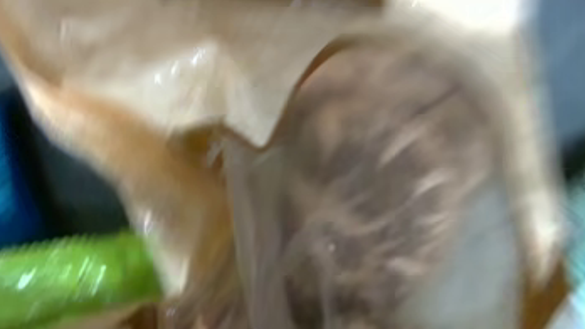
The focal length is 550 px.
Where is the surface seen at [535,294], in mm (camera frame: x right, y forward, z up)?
(73, 161, -39)

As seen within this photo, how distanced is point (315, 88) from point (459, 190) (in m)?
0.054

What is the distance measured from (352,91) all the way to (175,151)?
0.057 m

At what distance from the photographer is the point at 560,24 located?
0.179 meters

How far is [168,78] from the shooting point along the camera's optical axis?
0.541 feet

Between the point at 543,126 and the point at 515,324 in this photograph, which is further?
the point at 543,126

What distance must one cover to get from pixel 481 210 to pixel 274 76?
0.075 metres

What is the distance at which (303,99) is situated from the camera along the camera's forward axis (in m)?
0.169

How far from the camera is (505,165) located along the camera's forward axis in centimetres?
17.1

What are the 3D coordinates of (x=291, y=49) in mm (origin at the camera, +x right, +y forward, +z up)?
(0, 172, 35)

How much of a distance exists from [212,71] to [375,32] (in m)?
0.054

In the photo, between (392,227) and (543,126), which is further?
(543,126)

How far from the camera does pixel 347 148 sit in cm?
16.5

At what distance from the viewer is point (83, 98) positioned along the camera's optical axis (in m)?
0.163

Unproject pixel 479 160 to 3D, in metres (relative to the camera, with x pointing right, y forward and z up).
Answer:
(0.058, 0.170, 0.001)

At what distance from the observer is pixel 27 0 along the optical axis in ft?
0.529

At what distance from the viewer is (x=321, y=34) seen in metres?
0.176

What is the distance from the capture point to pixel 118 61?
0.540 ft

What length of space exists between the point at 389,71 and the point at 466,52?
0.028 meters
